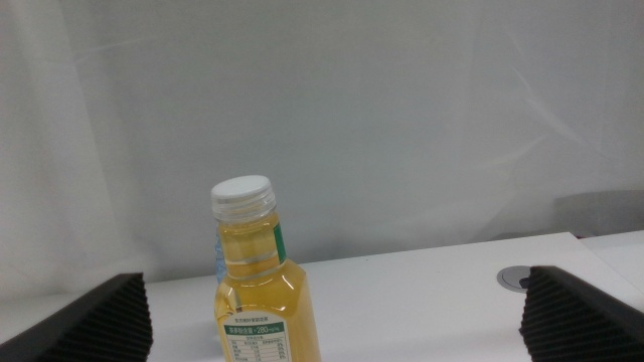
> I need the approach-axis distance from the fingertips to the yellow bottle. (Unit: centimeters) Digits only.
14.6
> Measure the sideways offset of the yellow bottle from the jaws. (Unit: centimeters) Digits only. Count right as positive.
-4.5
